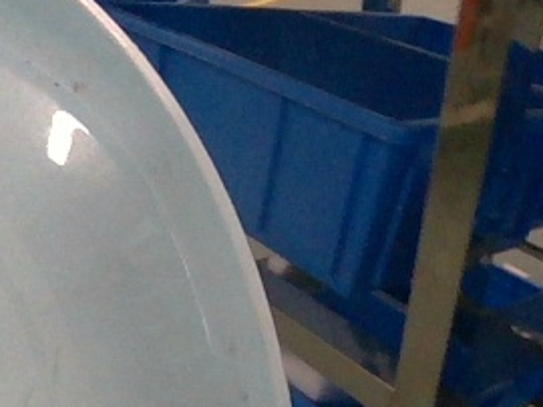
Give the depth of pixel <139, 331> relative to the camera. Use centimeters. 11.1 cm
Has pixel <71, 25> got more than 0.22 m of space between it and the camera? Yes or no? No
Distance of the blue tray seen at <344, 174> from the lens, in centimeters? 71.1 cm
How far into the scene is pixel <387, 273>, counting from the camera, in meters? 0.753 m
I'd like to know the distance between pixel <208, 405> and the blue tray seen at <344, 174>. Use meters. 0.617 m
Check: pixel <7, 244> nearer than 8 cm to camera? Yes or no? No
